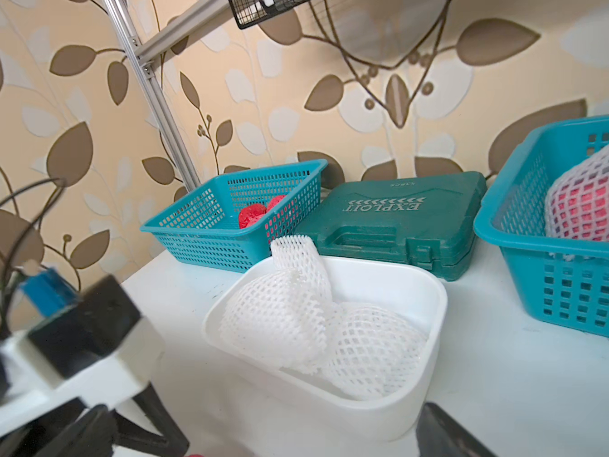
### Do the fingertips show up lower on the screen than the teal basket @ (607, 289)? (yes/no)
Yes.

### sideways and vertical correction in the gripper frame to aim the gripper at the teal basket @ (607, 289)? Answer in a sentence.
Go 26.0 cm to the right and 4.0 cm down.

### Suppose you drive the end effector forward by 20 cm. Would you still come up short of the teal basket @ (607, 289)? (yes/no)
No.

